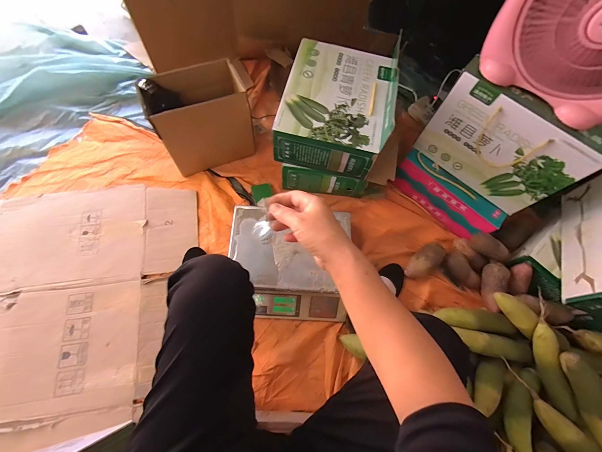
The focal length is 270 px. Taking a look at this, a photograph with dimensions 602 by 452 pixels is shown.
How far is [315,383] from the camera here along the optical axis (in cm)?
72.1

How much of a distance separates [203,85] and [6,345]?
88.2 cm

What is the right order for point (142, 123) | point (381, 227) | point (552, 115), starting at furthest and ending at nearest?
point (142, 123) > point (381, 227) > point (552, 115)

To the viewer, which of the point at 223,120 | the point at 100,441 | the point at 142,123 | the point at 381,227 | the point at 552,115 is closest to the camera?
the point at 100,441

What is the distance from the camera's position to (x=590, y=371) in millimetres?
608

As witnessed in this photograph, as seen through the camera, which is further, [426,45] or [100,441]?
[426,45]

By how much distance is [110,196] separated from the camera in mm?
877

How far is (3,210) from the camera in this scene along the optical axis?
0.87 m

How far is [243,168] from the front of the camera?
928 mm

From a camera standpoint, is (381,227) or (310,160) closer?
(310,160)

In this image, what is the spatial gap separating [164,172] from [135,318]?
466 millimetres

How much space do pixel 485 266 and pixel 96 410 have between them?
3.672ft

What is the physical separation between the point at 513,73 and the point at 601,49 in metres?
0.13

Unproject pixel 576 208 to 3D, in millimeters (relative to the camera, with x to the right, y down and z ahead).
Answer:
(787, -50, 778)

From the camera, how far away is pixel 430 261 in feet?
2.67

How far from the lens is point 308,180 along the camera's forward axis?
0.84 metres

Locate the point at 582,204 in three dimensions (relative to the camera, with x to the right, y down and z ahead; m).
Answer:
(0.789, -0.061, 0.763)

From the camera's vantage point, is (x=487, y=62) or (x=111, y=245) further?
(x=111, y=245)

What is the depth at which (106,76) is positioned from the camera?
3.414 feet

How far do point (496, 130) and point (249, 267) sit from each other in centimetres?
71.2

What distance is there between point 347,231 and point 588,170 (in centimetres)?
54.3

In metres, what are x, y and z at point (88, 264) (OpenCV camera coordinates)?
(-0.623, 0.112, 0.800)

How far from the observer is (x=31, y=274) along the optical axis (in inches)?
30.55
